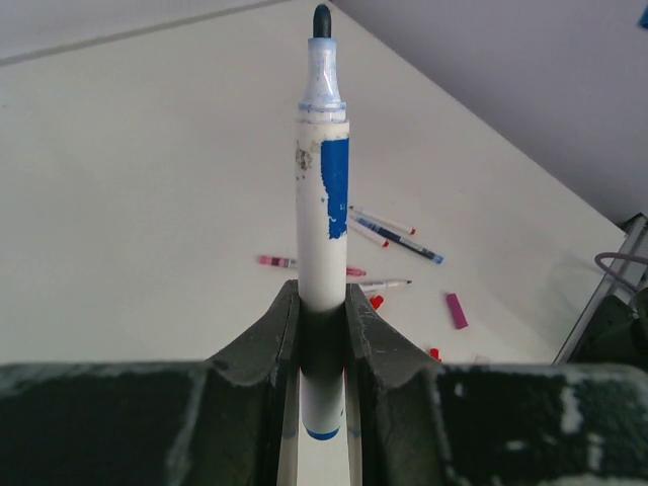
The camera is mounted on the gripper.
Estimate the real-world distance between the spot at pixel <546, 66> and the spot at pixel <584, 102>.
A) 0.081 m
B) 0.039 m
A
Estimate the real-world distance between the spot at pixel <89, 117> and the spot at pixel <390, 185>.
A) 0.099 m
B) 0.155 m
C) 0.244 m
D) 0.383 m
D
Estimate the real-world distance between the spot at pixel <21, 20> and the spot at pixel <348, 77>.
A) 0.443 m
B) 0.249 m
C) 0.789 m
A
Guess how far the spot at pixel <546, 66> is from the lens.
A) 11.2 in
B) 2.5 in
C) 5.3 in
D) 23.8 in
D
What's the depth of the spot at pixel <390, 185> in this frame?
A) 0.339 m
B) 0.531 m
B
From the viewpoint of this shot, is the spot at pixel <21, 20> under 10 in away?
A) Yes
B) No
B
